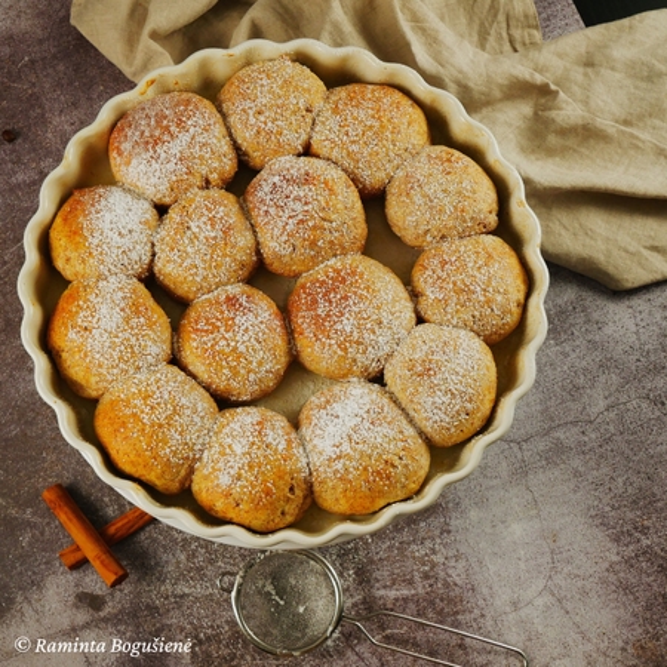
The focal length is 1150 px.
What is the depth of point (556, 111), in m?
0.739
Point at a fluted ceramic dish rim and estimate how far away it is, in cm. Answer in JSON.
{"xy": [205, 83], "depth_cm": 69.8}
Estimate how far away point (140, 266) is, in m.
0.653
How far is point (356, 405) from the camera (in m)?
0.625
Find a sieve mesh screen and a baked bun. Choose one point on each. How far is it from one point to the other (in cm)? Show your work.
Sieve mesh screen: at (288, 602), depth: about 72.0 cm
Baked bun: at (360, 448), depth: about 61.7 cm
Offset across the image: about 11.5 cm
Depth offset = 72.0 - 61.7 = 10.3 cm
Distance = sqrt(offset across the image^2 + depth offset^2) = sqrt(11.5^2 + 10.3^2) = 15.4 cm
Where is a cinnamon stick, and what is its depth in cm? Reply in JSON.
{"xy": [85, 535], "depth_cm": 70.1}
